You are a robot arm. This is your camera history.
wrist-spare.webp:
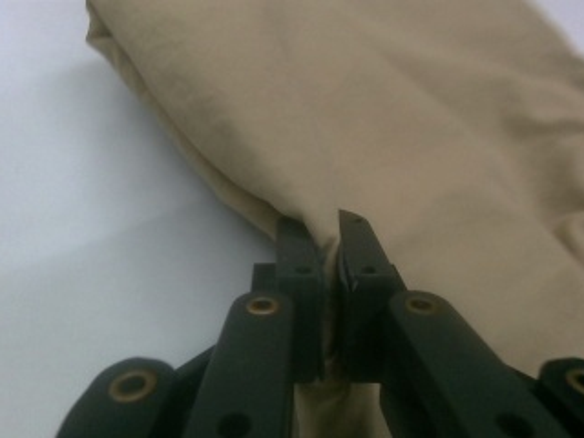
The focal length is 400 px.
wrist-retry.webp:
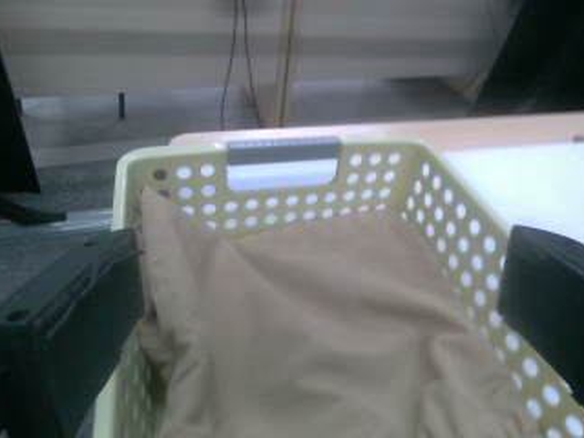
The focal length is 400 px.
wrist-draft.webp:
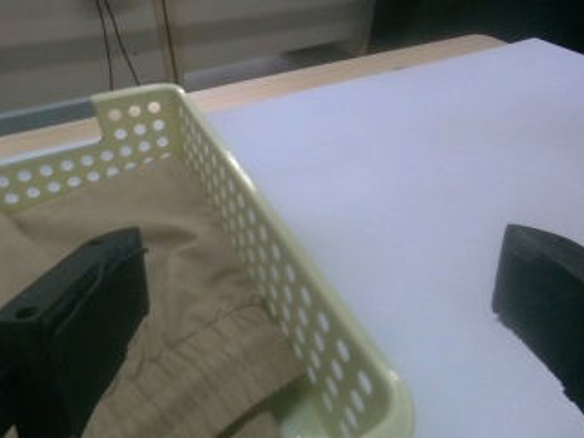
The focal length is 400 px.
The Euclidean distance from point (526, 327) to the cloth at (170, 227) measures 214 millimetres.
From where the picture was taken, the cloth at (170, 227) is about 255 millimetres away.
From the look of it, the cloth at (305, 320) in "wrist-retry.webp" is 228 millimetres from the camera.
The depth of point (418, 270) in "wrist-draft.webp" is 288 millimetres.
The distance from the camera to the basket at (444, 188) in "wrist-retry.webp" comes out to 266 millimetres.
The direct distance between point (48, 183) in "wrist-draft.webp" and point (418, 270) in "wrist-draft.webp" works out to 286 millimetres.
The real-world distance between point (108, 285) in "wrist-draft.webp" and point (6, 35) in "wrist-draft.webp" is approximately 1403 millimetres.
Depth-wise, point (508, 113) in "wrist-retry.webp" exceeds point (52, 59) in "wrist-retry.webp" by 434 millimetres.
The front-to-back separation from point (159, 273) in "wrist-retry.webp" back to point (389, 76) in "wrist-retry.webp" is 1455 millimetres.
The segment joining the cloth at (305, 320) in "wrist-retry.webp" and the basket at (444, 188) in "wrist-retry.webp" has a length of 128 millimetres.
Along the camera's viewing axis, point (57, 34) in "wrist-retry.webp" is 1116 millimetres out.
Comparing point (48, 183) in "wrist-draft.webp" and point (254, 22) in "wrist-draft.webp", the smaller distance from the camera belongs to point (48, 183) in "wrist-draft.webp".
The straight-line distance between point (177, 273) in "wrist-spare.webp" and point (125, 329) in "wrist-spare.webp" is 22 millimetres.
